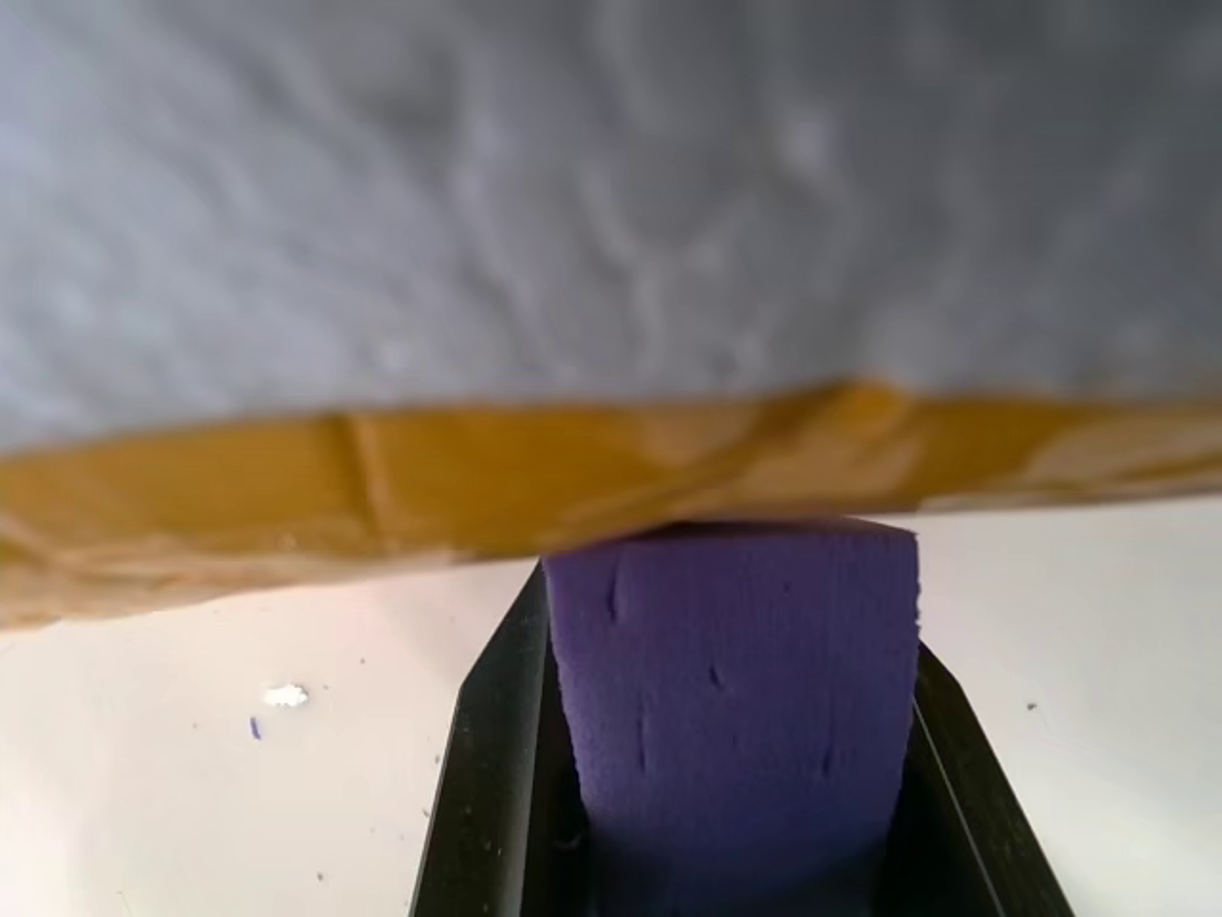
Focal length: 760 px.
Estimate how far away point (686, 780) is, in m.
0.060
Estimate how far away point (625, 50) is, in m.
0.038
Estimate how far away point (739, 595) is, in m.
0.058
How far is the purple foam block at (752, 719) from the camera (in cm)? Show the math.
Real size ≈ 2.7 cm
Endpoints: (569, 725), (908, 714)
Apparent size = √((908 - 569)² + (725 - 714)²) = 339 px
Distance from the camera = focal length · real size / apparent size = 760 · 2.7 / 339 = 6.1 cm
